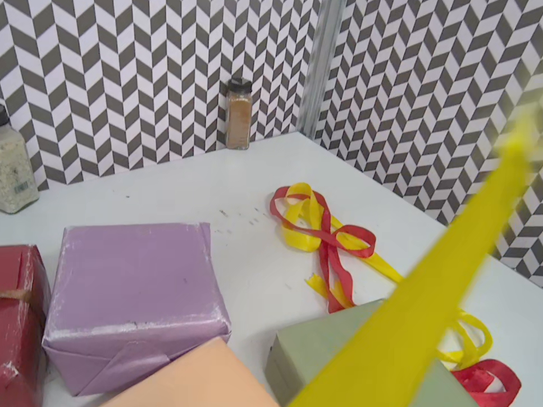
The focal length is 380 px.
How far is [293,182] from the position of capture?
67.0cm

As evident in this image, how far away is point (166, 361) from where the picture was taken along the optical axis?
293mm

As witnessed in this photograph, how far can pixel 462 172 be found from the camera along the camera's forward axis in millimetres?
673

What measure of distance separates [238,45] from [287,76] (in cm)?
14.4

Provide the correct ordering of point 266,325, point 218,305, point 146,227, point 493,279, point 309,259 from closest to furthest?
point 218,305, point 146,227, point 266,325, point 309,259, point 493,279

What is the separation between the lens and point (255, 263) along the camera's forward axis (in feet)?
1.577

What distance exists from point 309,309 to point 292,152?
1.254ft

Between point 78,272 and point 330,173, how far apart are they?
0.512 m

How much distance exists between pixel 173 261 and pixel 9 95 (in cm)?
33.8

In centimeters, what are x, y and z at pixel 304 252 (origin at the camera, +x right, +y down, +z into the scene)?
(4.4, 6.7, 52.1)

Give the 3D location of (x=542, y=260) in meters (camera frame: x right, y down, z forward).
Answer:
(0.406, 0.085, 0.612)

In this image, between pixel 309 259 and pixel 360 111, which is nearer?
pixel 309 259

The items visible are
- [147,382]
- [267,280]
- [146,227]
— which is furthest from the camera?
[267,280]

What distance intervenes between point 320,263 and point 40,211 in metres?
0.380

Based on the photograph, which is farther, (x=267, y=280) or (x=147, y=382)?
(x=267, y=280)

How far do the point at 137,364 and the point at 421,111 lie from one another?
614mm

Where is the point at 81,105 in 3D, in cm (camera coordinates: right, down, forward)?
(-27.8, -13.1, 54.4)

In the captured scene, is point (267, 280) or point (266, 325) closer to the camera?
point (266, 325)

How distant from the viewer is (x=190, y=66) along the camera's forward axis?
0.648 meters

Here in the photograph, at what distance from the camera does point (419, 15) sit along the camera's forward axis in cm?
67.7

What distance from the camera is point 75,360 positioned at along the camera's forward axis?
270mm

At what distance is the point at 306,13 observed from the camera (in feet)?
2.596

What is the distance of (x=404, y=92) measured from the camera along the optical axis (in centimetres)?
72.4
